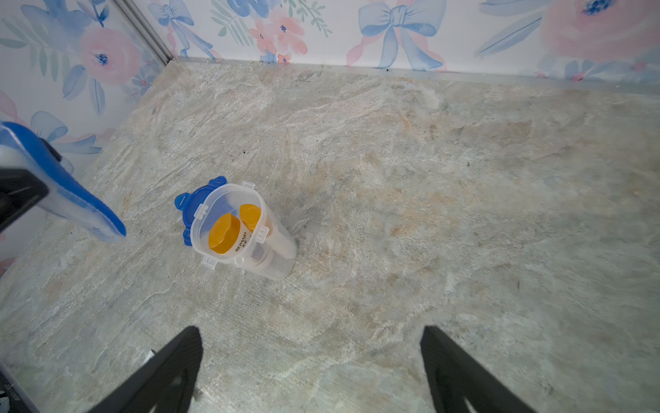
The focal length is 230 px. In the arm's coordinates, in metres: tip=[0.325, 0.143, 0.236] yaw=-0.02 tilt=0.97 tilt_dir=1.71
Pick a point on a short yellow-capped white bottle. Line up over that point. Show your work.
Short yellow-capped white bottle: at (224, 233)
Spot straight below the gripper: (355, 338)
Offset right in the picture ≈ -0.130 m
Offset up in the picture ≈ 0.093 m
Picture right, in the arm's axes = (cos(yaw), sin(yaw)) = (cos(-0.02), sin(-0.02)) = (1.000, -0.020)
Picture up, in the arm's axes = (-sin(yaw), cos(yaw)) = (0.020, 1.000)
Move = offset right · picture right + offset up · picture up = -0.130 · (1.000, -0.020) + 0.093 · (0.020, 1.000) = (-0.128, 0.096) m
Target = tip + move = (0.325, 0.143) + (-0.128, 0.096) = (0.197, 0.239) m
Distance to move = √((-0.128)² + 0.096²) = 0.160 m
Lined up already (within 0.02 m)? 0.160 ≥ 0.02, so no
